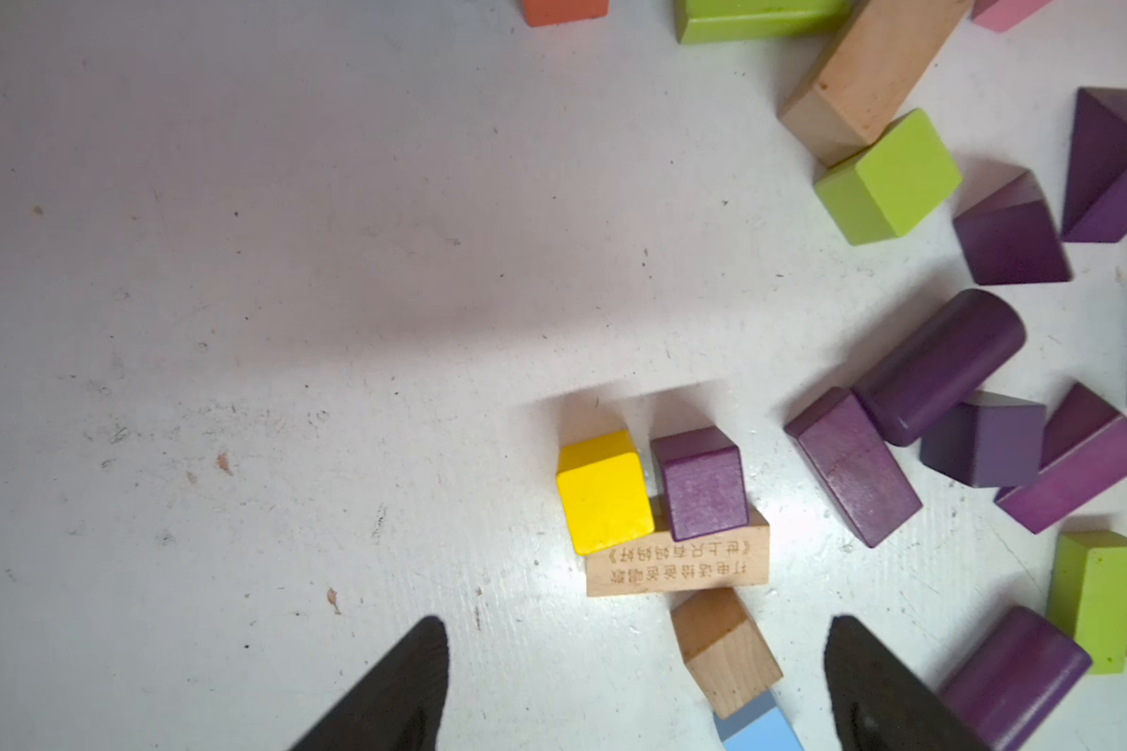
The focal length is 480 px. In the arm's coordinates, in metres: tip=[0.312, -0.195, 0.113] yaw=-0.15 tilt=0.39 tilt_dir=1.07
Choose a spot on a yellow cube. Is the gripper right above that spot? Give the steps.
Yellow cube: pixel (602, 489)
Spot straight below the gripper: (607, 511)
Offset right in the image ≈ -0.001 m
Offset up in the image ≈ 0.008 m
Image right, in the arm's axes = (cos(yaw), sin(yaw)) = (cos(-0.15), sin(-0.15)) = (0.989, -0.149)
Image up, in the arm's axes = (-sin(yaw), cos(yaw)) = (0.149, 0.989)
Move = offset right × image right + offset up × image up = -0.001 × (0.989, -0.149) + 0.008 × (0.149, 0.989) = (0.000, 0.008) m
Target = tip + move = (0.312, -0.195) + (0.000, 0.008) = (0.312, -0.187) m
Length of the move = √(0.000² + 0.008²) = 0.008 m
Lined up (within 0.02 m)? 0.008 < 0.02, so yes
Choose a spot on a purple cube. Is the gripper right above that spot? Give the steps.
Purple cube: pixel (833, 430)
Spot straight below the gripper: (607, 511)
Offset right in the image ≈ 0.090 m
Offset up in the image ≈ 0.022 m
Image right, in the arm's axes = (cos(yaw), sin(yaw)) = (cos(-0.15), sin(-0.15)) = (0.989, -0.149)
Image up, in the arm's axes = (-sin(yaw), cos(yaw)) = (0.149, 0.989)
Move = offset right × image right + offset up × image up = 0.090 × (0.989, -0.149) + 0.022 × (0.149, 0.989) = (0.092, 0.008) m
Target = tip + move = (0.312, -0.195) + (0.092, 0.008) = (0.404, -0.187) m
Length of the move = √(0.092² + 0.008²) = 0.092 m
Lined up (within 0.02 m)? 0.092 ≥ 0.02, so no
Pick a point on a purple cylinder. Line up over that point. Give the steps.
Purple cylinder: pixel (969, 339)
Spot straight below the gripper: (607, 511)
Offset right in the image ≈ 0.134 m
Offset up in the image ≈ 0.056 m
Image right, in the arm's axes = (cos(yaw), sin(yaw)) = (cos(-0.15), sin(-0.15)) = (0.989, -0.149)
Image up, in the arm's axes = (-sin(yaw), cos(yaw)) = (0.149, 0.989)
Move = offset right × image right + offset up × image up = 0.134 × (0.989, -0.149) + 0.056 × (0.149, 0.989) = (0.141, 0.035) m
Target = tip + move = (0.312, -0.195) + (0.141, 0.035) = (0.453, -0.160) m
Length of the move = √(0.141² + 0.035²) = 0.145 m
Lined up before the move (within 0.02 m)? 0.145 ≥ 0.02, so no
